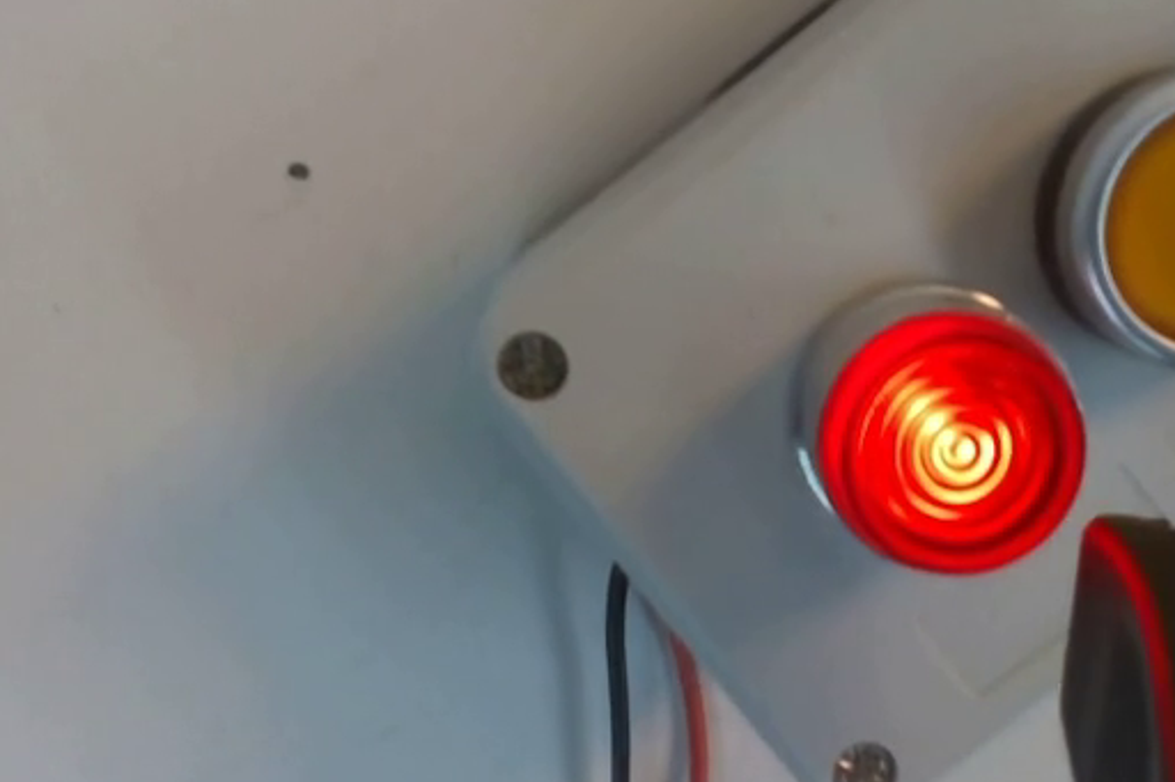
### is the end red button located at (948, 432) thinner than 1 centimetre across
no

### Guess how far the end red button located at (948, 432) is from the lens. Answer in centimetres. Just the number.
12.9

